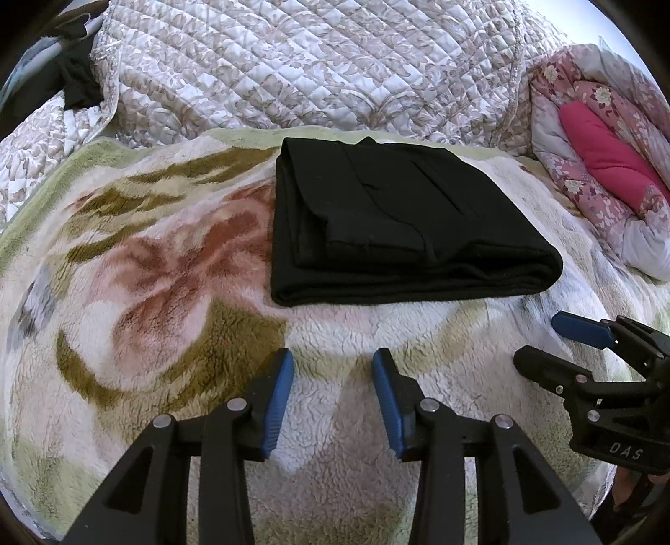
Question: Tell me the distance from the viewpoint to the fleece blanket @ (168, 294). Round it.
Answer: 15 centimeters

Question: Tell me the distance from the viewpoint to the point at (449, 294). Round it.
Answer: 14 centimeters

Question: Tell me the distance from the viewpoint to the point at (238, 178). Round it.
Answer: 24 centimeters

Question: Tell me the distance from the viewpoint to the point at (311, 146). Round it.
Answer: 20 centimeters

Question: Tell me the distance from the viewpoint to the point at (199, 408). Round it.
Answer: 10 centimeters

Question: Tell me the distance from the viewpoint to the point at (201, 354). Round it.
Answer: 12 centimeters

